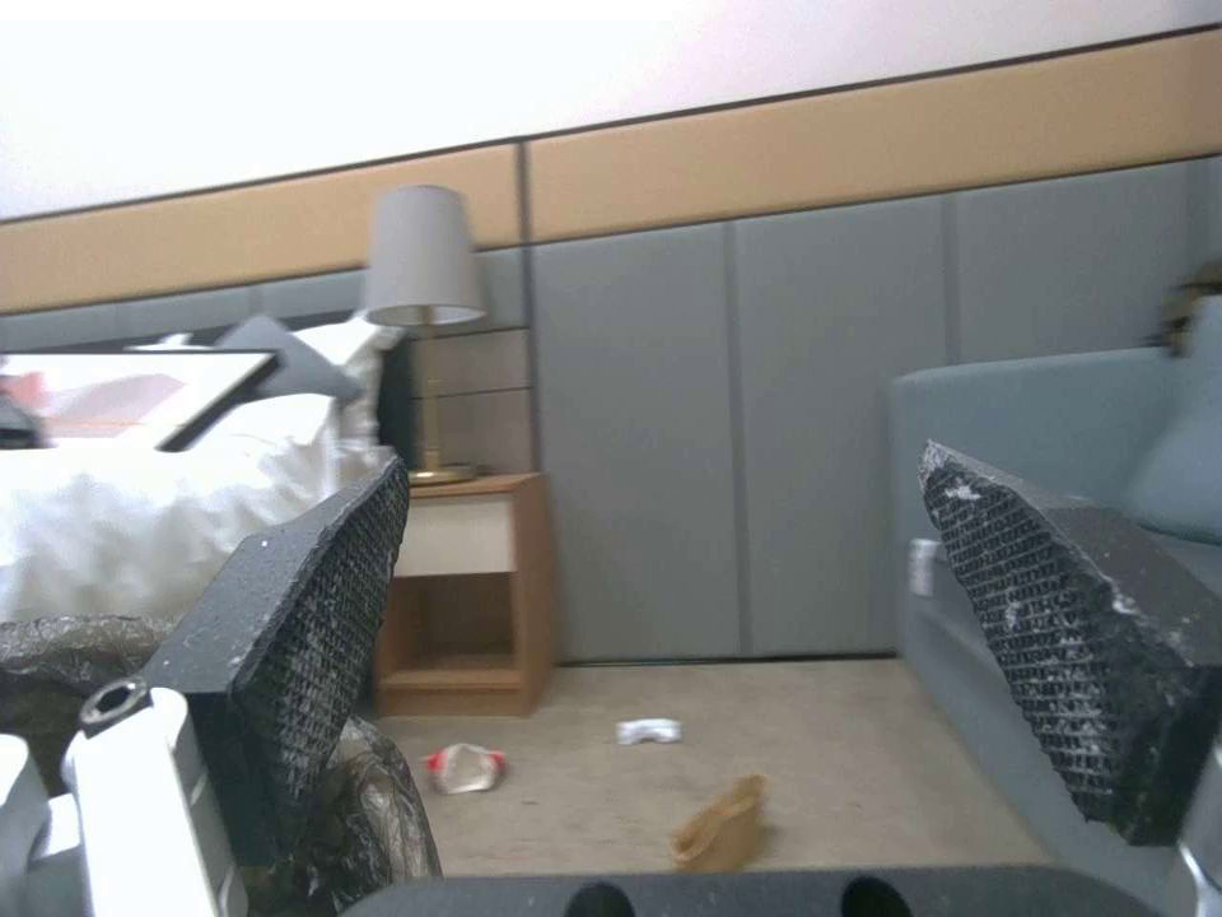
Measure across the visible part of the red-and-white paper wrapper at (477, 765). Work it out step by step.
Real span ≈ 14.5 cm
Edge pixels: (429, 771), (504, 763)
Span in pixels = √((504 − 429)² + (771 − 763)²) = 75 px
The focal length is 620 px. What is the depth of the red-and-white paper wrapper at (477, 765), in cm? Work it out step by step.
Depth = focal length × real span ÷ span in pixels = 620 × 14.5 ÷ 75 = 119.9 cm
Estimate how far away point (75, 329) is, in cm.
196.6
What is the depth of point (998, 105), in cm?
148.3
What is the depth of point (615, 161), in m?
1.64
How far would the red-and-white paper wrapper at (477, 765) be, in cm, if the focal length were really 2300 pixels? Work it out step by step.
Depth = focal length × real span ÷ span in pixels = 2300 × 14.5 ÷ 75 = 444.7 cm
